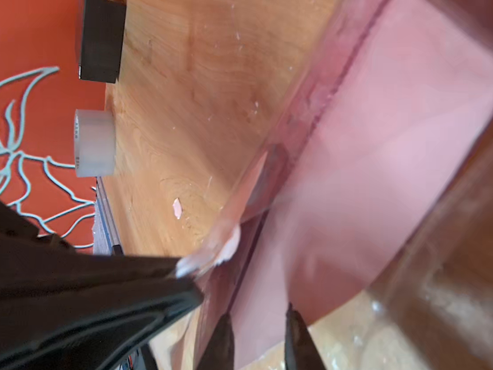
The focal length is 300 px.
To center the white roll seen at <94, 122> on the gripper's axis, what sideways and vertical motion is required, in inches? Move the gripper 9.6 inches to the left and 2.4 inches down.
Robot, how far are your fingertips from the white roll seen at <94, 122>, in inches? Close to 16.7 inches.
